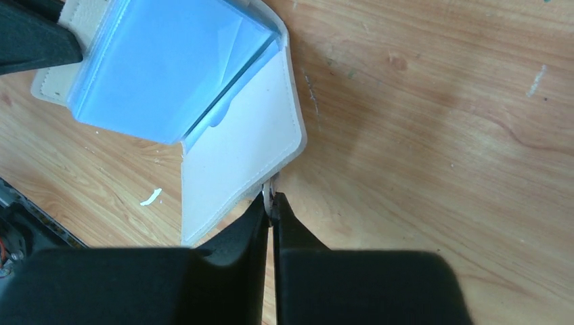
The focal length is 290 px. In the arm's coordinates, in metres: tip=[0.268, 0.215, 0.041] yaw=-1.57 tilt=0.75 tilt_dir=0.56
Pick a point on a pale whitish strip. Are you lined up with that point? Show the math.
Pale whitish strip: at (150, 200)
Where the gripper would land if lowered vertically: (292, 185)
Error right in the image ≈ -0.126 m
Error up in the image ≈ -0.033 m
Image right, in the arm's axes = (cos(yaw), sin(yaw)) = (cos(-1.57), sin(-1.57)) = (0.001, -1.000)
Image up, in the arm's axes = (-sin(yaw), cos(yaw)) = (1.000, 0.001)
Move = error right × image right + error up × image up = -0.126 × (0.001, -1.000) + (-0.033) × (1.000, 0.001) = (-0.033, 0.126) m
Goal = tip + move = (0.268, 0.215) + (-0.033, 0.126) = (0.235, 0.341) m
Length of the move = √((-0.033)² + 0.126²) = 0.130 m
Lined up (within 0.02 m)? 0.130 ≥ 0.02, so no
